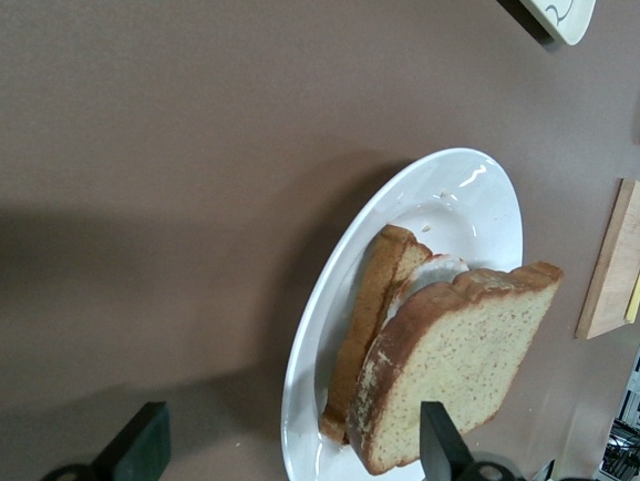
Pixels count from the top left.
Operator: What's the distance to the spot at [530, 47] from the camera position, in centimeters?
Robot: 31.6 centimeters or so.
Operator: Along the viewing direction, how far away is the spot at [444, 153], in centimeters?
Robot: 20.9 centimeters or so.
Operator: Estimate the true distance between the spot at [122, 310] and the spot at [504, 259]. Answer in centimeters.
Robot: Straight line: 25.3 centimeters.
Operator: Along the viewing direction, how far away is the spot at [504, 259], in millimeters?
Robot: Around 304 millimeters.
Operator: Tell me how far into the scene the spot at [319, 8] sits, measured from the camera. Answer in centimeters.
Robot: About 18.0 centimeters from the camera.
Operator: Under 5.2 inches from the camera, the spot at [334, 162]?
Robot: Nope.
